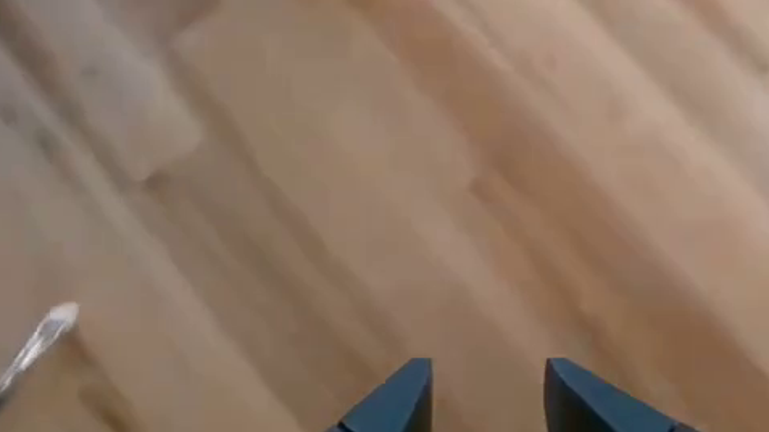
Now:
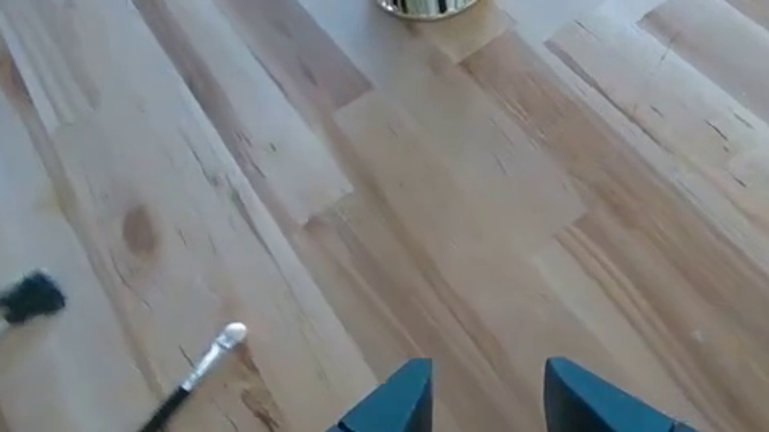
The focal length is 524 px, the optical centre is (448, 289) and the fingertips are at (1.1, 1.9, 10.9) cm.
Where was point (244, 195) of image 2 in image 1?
[54, 139]
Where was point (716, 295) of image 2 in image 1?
[605, 266]
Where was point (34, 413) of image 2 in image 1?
out of view
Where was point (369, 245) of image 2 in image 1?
[235, 210]
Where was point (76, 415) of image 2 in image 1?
out of view
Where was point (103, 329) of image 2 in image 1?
out of view
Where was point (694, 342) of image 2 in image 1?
[583, 316]
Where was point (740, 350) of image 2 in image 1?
[625, 321]
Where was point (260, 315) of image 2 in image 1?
[94, 294]
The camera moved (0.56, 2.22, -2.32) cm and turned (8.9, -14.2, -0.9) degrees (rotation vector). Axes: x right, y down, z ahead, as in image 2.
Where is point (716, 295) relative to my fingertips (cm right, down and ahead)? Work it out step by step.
Same point in image 1: (605, 266)
Lens distortion: small
Corrected for the turn = (605, 266) rotated by (-8.9, 14.2, 0.9) degrees = (763, 354)
Disparity in y = 354 − 295 = 59 px
Pixels from centre = 354 − 289 = 65 px
Depth = (focal length × move down − pixels from centre × move ahead) / disparity = (524 × 2.22 − 65 × (-2.32)) / 59 = (1163.28 − (-150.8)) / 59 = 1314.08 / 59 = 22.3 cm
Right of the camera = (x − centre x) × depth / focal length = (716 − 448) × 22.3 / 524 = 11.4 cm
Down from the camera = (y − centre y) × depth / focal length = (295 − 289) × 22.3 / 524 = 0.3 cm
From the fingertips = (right, down, depth) − fingertips = (11.4, 0.3, 22.3) − (1.1, 1.9, 10.9) = (10.3, -1.6, 11.4) cm
Would the fingertips close on that exact spot? no
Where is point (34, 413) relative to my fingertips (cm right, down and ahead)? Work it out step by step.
Same point in image 1: out of view, so can't triangulate
Depth ≈ 25.1 cm
Right of the camera ≈ -20.1 cm
Down from the camera ≈ 6.0 cm
From the fingertips = (right, down, depth) − fingertips = (-20.1, 6.0, 25.1) − (1.1, 1.9, 10.9) = (-21.2, 4.1, 14.2) cm
Would the fingertips close on that exact spot? no
